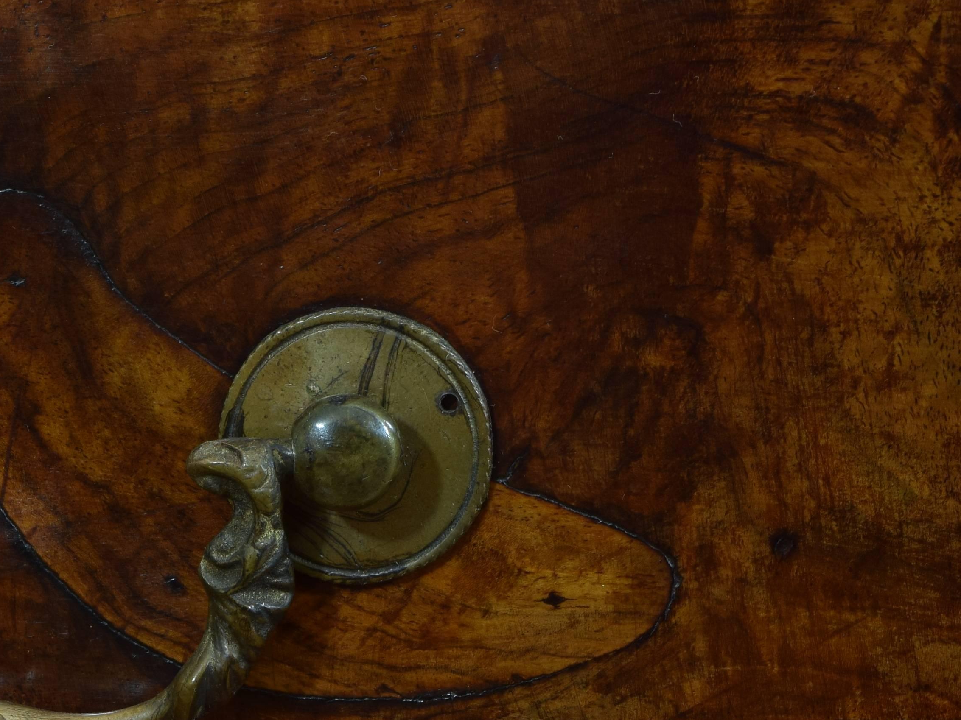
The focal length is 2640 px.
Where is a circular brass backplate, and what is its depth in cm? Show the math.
Position in the image: (413, 409)
Edge pixels: (309, 315), (438, 557)
Size in pixels = √((438 − 309)² + (557 − 315)²) = 274 px
Actual size ≈ 3.2 cm
Depth = focal length × actual size / size in pixels = 2640 × 3.2 / 274 = 30.8 cm
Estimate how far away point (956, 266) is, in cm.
29.7
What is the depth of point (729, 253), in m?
0.301
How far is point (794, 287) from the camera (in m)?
0.300
